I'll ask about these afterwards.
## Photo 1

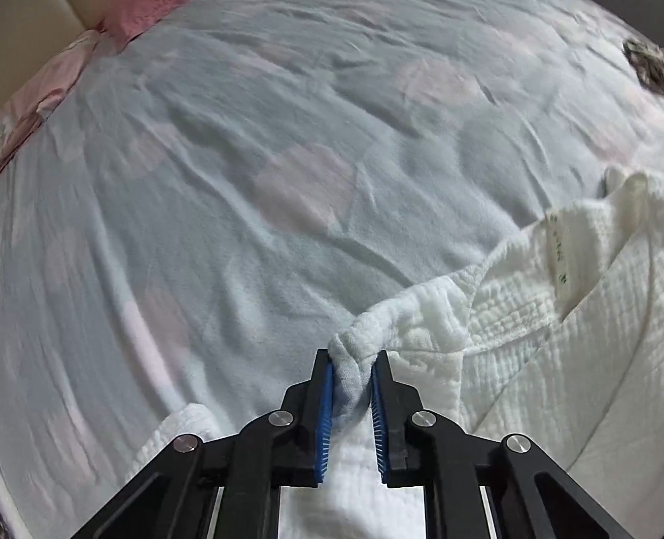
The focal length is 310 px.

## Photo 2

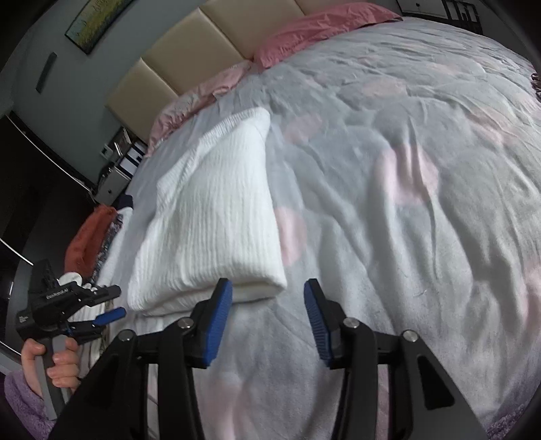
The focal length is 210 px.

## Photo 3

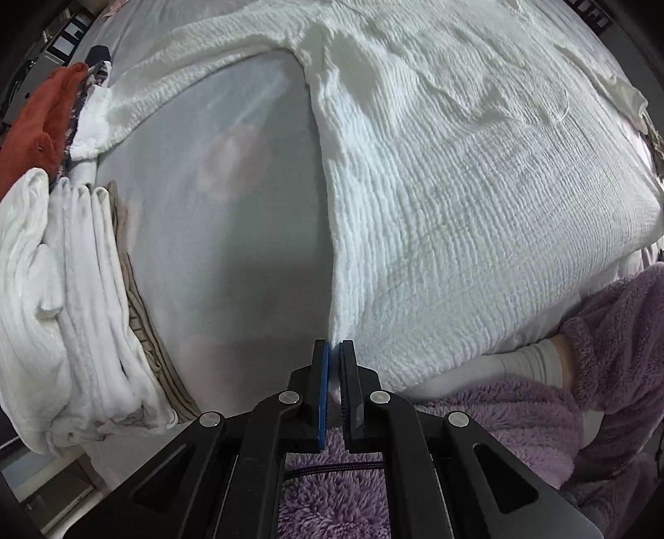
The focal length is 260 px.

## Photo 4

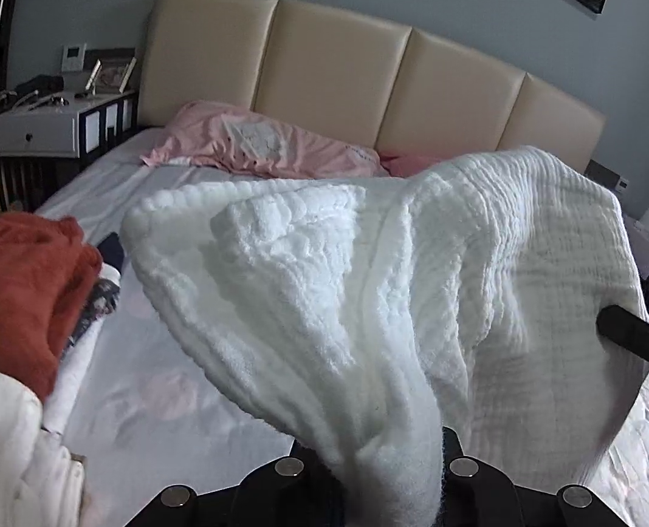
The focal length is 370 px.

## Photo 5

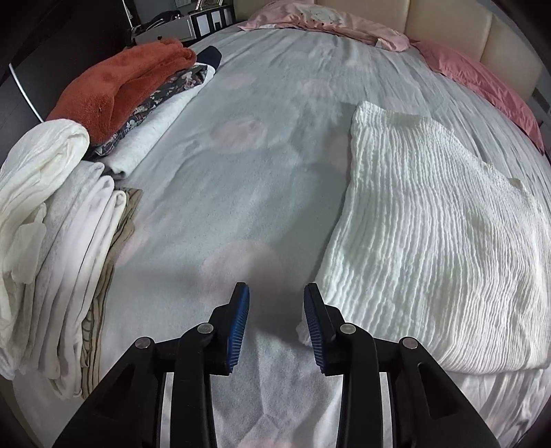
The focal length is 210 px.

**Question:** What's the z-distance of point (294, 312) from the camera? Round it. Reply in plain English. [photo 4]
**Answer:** Roughly 3 in from the viewpoint.

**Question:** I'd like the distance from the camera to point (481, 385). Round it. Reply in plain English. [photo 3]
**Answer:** Point (481, 385) sits about 7 in away.

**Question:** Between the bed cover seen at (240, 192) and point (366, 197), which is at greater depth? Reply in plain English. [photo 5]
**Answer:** The bed cover seen at (240, 192), it's more distant.

